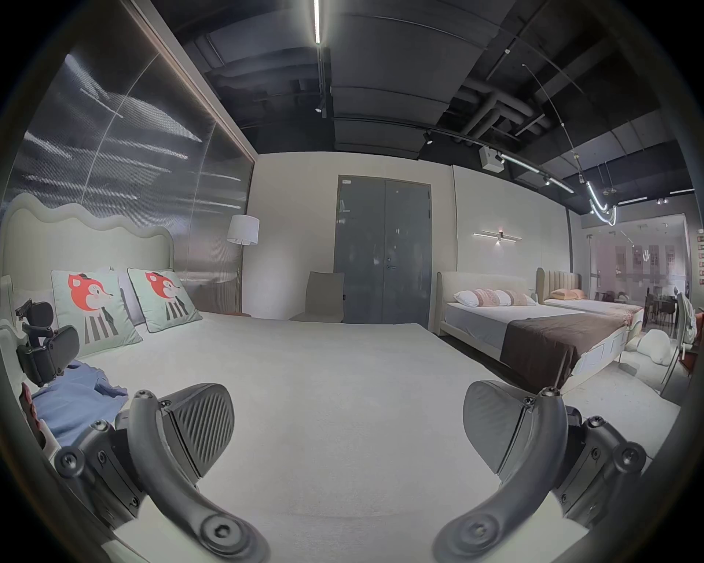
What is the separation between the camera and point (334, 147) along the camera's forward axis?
2.836m

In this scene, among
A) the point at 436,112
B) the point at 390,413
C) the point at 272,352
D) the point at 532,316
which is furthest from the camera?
the point at 436,112

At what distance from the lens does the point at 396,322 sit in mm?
2995

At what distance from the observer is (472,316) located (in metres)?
2.063

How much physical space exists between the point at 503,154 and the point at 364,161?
213.3 cm

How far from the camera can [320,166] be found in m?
2.837

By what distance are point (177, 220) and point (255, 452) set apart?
78.58 inches

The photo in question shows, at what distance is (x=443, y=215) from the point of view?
2.972 m

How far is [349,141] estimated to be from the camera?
2.616 m

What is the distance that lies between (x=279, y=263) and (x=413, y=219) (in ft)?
6.776

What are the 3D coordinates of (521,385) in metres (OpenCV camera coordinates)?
(1.330, 0.803, 1.146)

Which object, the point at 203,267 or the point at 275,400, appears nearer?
the point at 275,400

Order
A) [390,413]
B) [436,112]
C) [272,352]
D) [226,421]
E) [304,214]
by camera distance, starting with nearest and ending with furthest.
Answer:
[226,421], [390,413], [272,352], [436,112], [304,214]

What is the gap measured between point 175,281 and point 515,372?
252.8 centimetres

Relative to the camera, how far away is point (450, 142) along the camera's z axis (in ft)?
9.679

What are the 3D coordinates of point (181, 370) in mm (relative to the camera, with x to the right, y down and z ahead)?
(-533, 275, 468)

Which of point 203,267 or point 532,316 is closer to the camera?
point 532,316

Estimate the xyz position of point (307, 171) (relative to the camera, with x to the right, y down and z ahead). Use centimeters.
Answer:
(-68.2, -168.4, 282.9)

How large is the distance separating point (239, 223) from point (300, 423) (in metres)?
2.226

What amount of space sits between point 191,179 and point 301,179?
166.9cm

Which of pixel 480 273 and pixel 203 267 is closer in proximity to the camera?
pixel 203 267

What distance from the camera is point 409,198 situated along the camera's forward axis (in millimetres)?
2937

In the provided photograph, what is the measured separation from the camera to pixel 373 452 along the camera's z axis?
29.3cm
